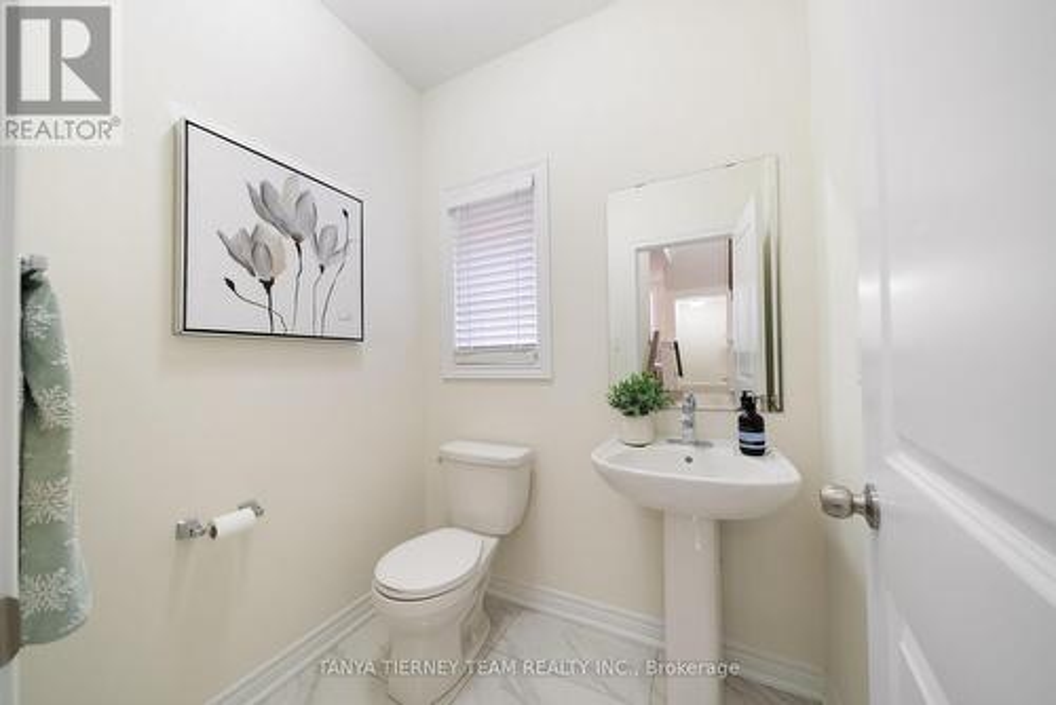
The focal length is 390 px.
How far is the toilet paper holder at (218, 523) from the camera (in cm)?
110.6
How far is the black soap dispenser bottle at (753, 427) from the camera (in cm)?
124.0
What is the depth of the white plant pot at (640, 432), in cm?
140.4
